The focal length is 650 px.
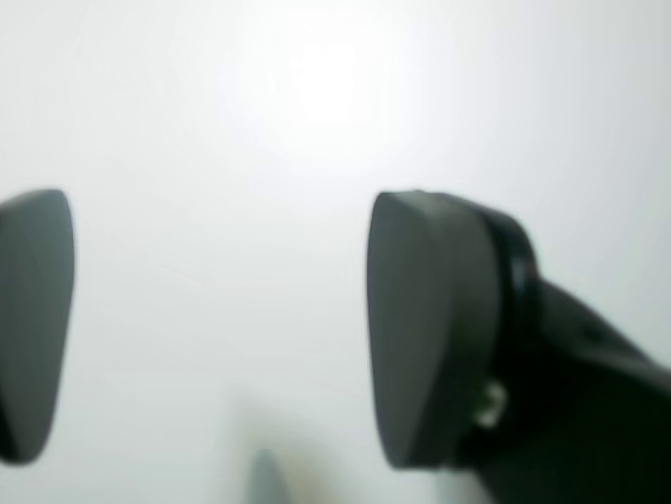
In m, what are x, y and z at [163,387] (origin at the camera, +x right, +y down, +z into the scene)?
(-0.061, 0.048, 0.221)

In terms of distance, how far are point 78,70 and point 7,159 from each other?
4.6cm

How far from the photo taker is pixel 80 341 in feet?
0.751

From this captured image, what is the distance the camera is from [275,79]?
22.1 cm

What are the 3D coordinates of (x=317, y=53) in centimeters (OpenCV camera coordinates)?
(-0.7, -6.5, 21.9)

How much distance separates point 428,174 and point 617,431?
0.465ft

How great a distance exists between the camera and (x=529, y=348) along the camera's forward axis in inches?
3.20

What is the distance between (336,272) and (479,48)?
0.080 m

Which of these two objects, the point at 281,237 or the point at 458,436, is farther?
the point at 281,237

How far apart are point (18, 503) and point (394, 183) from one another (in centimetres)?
18.3

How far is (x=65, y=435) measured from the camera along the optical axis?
228 millimetres

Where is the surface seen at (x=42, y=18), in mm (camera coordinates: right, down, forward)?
(-116, -93, 246)

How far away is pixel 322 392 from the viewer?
0.683 feet

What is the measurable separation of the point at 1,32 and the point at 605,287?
0.239 metres

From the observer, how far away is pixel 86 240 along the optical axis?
0.762ft

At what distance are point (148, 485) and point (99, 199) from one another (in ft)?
0.345

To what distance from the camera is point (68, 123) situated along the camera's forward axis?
23.9 cm

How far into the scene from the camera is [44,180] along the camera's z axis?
9.39 inches

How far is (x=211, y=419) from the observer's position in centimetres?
21.6
